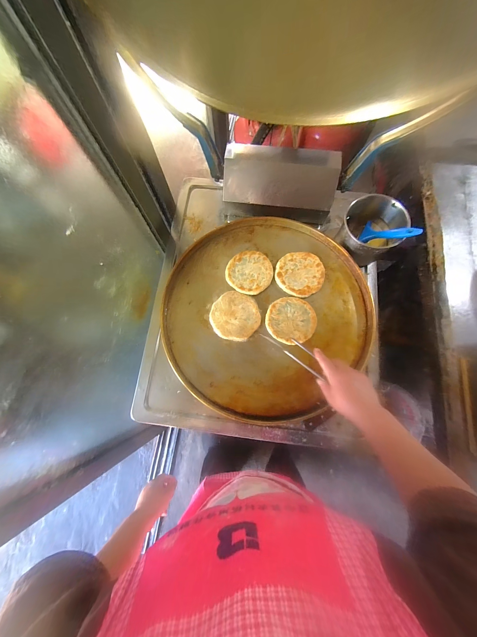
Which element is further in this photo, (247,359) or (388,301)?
(388,301)

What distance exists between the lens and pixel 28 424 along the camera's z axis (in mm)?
366

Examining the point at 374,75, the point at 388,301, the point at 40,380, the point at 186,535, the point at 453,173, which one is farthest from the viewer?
the point at 388,301

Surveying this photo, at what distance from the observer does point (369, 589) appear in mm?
201

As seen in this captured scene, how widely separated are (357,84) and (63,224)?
1.598 meters

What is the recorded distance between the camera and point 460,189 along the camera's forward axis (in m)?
0.638

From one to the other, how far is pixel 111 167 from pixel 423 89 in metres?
0.607

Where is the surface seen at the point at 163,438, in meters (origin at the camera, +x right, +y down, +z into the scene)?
(-0.384, 0.612, 1.198)

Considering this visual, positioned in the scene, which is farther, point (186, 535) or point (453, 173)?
point (453, 173)

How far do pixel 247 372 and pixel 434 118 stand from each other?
0.606 meters

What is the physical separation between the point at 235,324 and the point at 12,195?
1.399 metres

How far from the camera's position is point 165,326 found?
0.597m

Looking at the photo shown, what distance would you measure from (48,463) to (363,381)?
590 millimetres

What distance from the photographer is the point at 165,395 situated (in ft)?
1.958

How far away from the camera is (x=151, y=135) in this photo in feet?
4.213

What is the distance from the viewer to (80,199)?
1.442 metres

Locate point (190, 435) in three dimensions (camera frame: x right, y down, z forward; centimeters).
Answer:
(-24.9, 60.5, 121.1)

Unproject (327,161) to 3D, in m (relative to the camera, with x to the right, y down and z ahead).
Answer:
(0.224, -0.396, 0.594)

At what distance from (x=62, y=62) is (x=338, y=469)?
5.086 feet

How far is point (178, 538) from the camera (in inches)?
10.23

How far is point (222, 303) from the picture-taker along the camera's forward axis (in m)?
0.604

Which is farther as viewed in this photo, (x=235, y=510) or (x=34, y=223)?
(x=34, y=223)

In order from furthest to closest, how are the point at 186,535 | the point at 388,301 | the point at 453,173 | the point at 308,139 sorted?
the point at 388,301 → the point at 308,139 → the point at 453,173 → the point at 186,535
